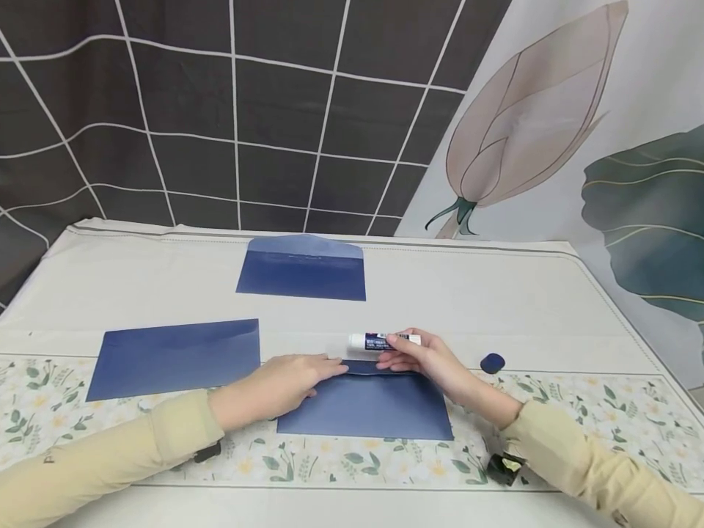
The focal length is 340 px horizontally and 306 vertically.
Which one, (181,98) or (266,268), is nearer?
(181,98)

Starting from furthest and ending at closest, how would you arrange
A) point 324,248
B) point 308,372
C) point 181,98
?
point 324,248, point 181,98, point 308,372

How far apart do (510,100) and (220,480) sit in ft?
2.143

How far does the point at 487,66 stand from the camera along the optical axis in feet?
1.516

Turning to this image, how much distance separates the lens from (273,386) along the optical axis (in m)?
0.370

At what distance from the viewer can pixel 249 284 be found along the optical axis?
57.1 centimetres

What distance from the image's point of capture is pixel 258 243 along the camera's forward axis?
63.9 cm

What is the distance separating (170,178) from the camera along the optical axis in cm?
54.4

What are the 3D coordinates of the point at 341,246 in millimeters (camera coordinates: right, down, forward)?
(-20, -37, 661)

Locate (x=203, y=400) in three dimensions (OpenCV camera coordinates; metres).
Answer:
(-0.149, 0.153, 0.334)

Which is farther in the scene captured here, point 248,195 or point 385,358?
point 248,195

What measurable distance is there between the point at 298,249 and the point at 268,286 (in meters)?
0.109

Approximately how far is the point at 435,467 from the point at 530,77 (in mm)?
561

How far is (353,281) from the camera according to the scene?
609 millimetres

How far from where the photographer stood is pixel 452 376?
1.351ft

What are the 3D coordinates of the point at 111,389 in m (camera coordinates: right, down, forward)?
(-0.302, 0.176, 0.407)

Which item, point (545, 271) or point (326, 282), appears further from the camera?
point (545, 271)

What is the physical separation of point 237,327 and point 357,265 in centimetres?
24.9

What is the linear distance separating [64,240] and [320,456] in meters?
0.575

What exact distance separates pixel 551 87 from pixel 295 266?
468 millimetres

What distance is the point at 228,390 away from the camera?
0.351m

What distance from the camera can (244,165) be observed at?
53.9cm

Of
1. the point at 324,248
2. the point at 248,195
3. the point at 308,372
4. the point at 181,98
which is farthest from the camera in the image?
the point at 324,248
